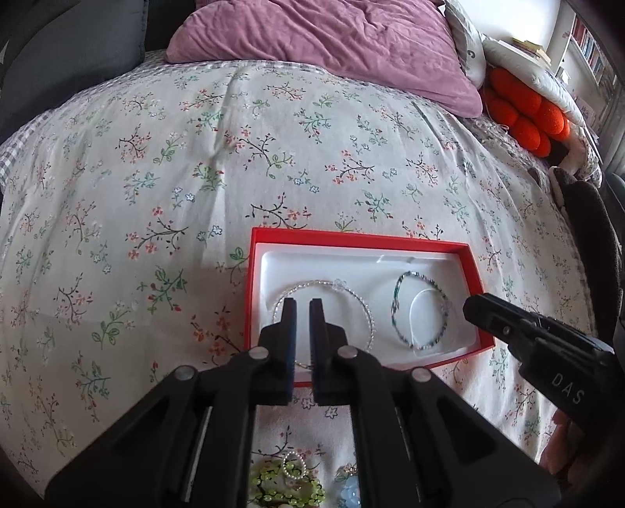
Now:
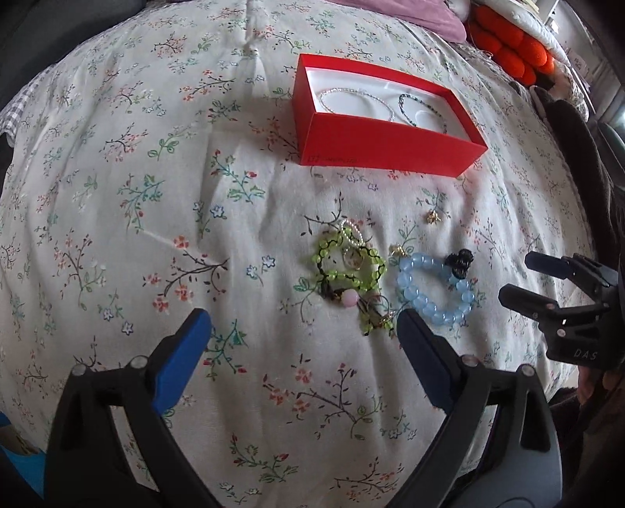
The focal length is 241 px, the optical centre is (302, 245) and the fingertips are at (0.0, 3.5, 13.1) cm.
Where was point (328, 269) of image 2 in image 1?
[268, 488]
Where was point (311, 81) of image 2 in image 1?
[267, 274]
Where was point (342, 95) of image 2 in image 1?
[310, 294]
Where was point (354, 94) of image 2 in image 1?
[328, 289]
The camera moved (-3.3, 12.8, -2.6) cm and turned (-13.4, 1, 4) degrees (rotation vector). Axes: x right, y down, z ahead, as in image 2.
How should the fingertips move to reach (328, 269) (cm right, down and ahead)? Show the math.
Match in image 1: (268, 488)
Lens distortion: too large to triangulate
Depth by eye ≈ 16.2 cm
Right of the camera = (x − centre x) × depth / focal length = (328 − 302) × 16.2 / 241 = 1.7 cm
Down from the camera = (y − centre y) × depth / focal length = (269 − 245) × 16.2 / 241 = 1.6 cm
From the fingertips = (right, down, depth) − fingertips = (1.7, 1.6, 16.2) − (0.0, 3.5, 13.1) = (1.7, -1.9, 3.1) cm
Between the fingers? no
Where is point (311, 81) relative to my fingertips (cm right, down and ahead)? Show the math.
Match in image 1: (267, 274)
Lens distortion: too large to triangulate
Depth by eye ≈ 17.4 cm
Right of the camera ≈ 0.9 cm
Down from the camera ≈ -14.2 cm
From the fingertips = (right, down, depth) − fingertips = (0.9, -14.2, 17.4) − (0.0, 3.5, 13.1) = (0.9, -17.7, 4.3) cm
Between the fingers? no
